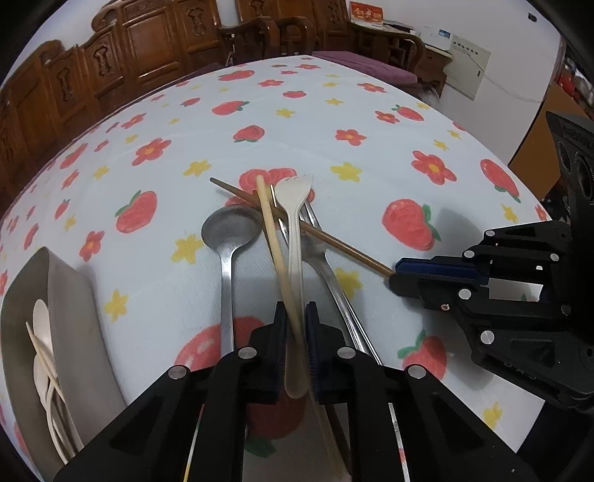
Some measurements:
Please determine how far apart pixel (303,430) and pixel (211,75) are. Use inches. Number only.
24.3
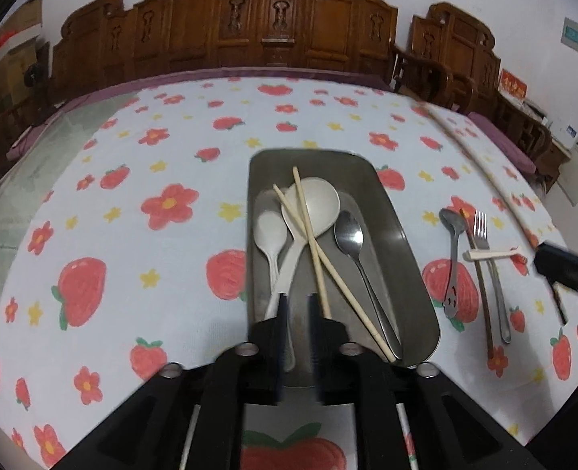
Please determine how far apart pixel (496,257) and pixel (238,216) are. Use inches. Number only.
13.0
